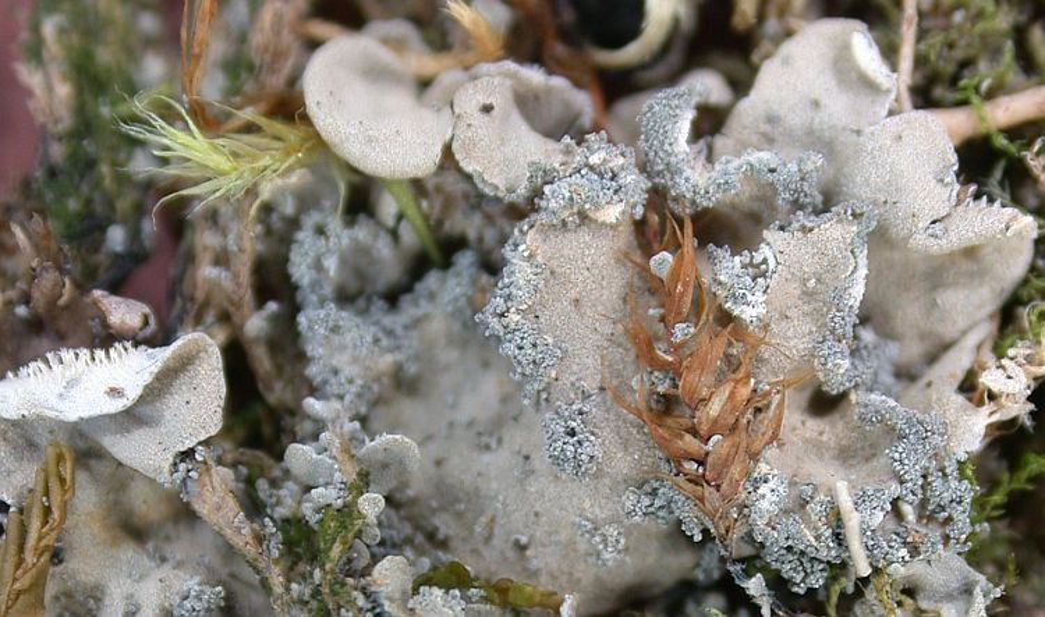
What's the depth to the twig at [852, 529]?
A: 7 mm B: 59 mm C: 28 mm D: 14 mm
B
Range to the orange-brown plant debris at [702, 389]?
A: 59 mm B: 31 mm
A
Calculate the distance from the brown dried leaf at [680, 280] to the orange-brown plant debris at [702, 389].
4 mm.
Could you estimate how far the brown dried leaf at [680, 280] is from the camera?
A: 30 mm B: 59 mm C: 15 mm
B
What's the depth to the green moss at [489, 589]?
A: 62 mm B: 89 mm C: 186 mm D: 129 mm
A
